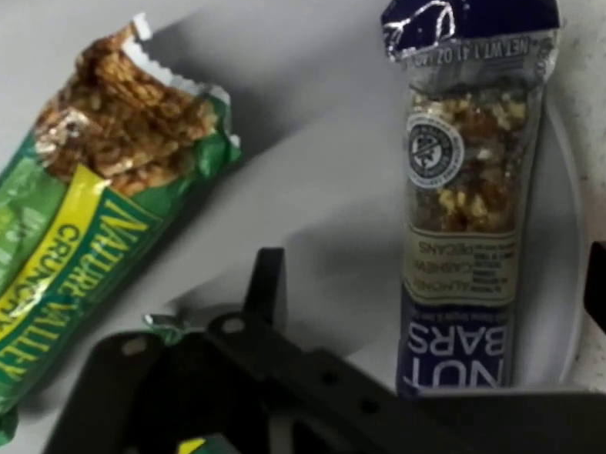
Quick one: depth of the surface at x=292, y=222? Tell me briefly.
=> Roughly 17.8cm from the viewpoint.
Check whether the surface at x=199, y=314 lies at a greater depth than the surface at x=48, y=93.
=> yes
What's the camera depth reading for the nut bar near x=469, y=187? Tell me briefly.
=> Looks like 15.2cm.
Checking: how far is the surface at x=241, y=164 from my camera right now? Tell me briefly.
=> 17.1cm, roughly.
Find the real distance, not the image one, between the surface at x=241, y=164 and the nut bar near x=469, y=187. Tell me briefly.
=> 6.7cm
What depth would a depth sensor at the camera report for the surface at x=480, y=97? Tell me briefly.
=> Around 14.5cm.
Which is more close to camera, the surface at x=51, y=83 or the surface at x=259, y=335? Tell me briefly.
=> The surface at x=259, y=335 is nearer.
